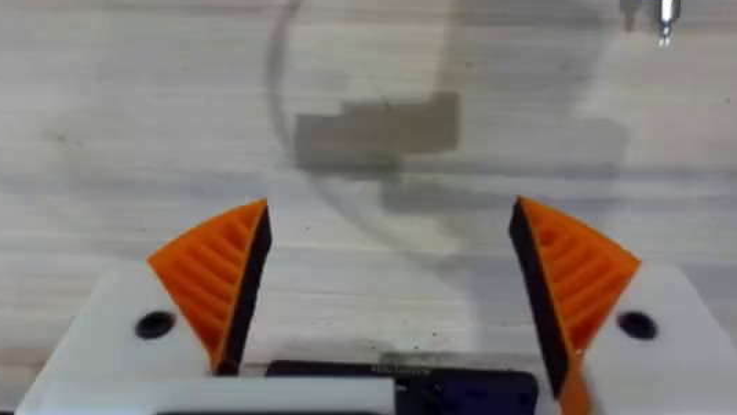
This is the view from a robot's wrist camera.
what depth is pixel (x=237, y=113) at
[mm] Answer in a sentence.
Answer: Pixel (x=237, y=113) appears at a camera distance of 302 millimeters.
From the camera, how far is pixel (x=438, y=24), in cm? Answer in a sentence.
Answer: Measured from the camera, pixel (x=438, y=24) is 27 centimeters away.
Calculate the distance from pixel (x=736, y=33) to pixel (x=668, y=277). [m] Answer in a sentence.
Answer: Taking depth into account, pixel (x=736, y=33) and pixel (x=668, y=277) are 0.22 meters apart.
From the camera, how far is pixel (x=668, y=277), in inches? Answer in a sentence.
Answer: Pixel (x=668, y=277) has a depth from the camera of 5 inches.
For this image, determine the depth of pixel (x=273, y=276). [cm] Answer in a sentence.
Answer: In this image, the depth of pixel (x=273, y=276) is roughly 35 centimeters.
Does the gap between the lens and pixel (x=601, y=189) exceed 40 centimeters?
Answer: nope
